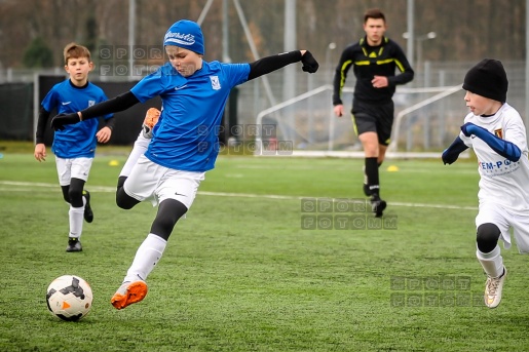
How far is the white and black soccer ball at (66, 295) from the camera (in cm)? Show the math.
Edges: (45, 297), (93, 297)
Physical size ≈ 27.5 cm
Size in the image = 93 − 45 = 48 px
Focal length ≈ 1890 px
Depth = focal length × physical size / size in the image = 1890 × 27.5 / 48 = 1082.8 cm
